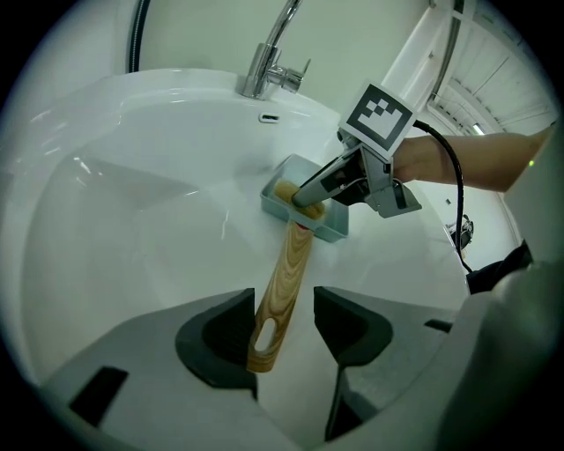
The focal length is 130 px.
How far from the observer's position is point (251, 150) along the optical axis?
0.232 meters

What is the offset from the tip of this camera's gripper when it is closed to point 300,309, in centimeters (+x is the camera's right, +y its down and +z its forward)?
(1.6, 6.4, 5.7)

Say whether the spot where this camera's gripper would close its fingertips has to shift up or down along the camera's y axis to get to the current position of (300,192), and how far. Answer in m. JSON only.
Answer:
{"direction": "up", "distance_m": 0.103}

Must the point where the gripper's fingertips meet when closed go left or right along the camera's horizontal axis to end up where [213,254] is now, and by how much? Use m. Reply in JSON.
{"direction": "left", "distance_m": 0.100}

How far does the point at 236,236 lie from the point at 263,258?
51 millimetres

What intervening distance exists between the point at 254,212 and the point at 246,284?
0.380 feet

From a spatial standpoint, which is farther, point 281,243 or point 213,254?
point 281,243

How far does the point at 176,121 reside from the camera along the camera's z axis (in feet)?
0.381

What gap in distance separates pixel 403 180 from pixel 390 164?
1.73 inches

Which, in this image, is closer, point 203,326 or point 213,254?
point 203,326

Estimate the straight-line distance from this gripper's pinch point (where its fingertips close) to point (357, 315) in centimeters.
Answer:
6.6

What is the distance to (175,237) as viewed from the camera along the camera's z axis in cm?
14.9

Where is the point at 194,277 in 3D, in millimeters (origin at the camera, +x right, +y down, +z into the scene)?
(-108, 63, 138)

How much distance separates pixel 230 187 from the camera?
0.755 ft

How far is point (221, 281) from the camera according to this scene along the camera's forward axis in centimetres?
15.0

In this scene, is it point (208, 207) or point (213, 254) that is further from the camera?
point (208, 207)

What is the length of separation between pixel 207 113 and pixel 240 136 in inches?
2.71

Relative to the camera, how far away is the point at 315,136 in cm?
35.2

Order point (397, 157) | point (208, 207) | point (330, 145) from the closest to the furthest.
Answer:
point (397, 157), point (208, 207), point (330, 145)

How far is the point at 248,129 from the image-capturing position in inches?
7.88

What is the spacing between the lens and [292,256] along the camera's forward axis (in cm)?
14.8

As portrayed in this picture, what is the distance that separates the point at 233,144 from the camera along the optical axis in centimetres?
20.1

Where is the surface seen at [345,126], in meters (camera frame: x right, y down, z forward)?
(0.063, -0.102, 0.111)

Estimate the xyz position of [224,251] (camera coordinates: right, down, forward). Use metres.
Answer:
(-0.080, 0.036, 0.171)

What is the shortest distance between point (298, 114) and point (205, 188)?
26.0 centimetres

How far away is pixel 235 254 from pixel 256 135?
21.3 cm

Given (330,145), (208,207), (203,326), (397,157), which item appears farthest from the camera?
(330,145)
